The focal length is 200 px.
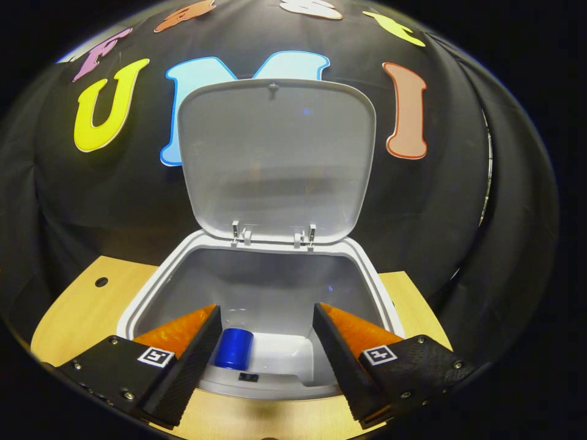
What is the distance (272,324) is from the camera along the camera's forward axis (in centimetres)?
32.0

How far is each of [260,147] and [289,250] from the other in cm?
12.8

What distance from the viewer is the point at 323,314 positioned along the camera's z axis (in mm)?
128

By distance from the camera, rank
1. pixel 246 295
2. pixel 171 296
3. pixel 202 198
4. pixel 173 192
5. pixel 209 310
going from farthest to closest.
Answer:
pixel 173 192
pixel 246 295
pixel 202 198
pixel 171 296
pixel 209 310

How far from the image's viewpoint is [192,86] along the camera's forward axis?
0.884 ft

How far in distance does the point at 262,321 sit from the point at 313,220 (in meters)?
0.25

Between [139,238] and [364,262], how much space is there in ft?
1.80

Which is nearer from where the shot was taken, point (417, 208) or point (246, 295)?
point (246, 295)

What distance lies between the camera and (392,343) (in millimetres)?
79

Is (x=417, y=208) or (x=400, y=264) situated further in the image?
(x=400, y=264)

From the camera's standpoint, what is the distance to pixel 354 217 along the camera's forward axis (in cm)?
20.9

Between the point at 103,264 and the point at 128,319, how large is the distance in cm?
67.3

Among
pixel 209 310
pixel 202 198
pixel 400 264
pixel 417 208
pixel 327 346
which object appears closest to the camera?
pixel 327 346

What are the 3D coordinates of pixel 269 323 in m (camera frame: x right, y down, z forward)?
(-0.038, 0.220, 0.319)

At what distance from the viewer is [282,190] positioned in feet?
0.64

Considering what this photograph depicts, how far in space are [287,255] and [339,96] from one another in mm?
199

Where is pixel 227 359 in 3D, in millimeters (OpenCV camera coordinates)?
(-95, 253, 224)

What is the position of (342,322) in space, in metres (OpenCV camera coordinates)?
(0.036, 0.078, 0.115)

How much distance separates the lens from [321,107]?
0.485ft

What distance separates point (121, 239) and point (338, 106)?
643 millimetres

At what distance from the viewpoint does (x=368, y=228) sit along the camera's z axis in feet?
1.56

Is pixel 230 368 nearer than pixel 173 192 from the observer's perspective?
Yes

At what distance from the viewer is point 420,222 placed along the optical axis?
1.583 feet
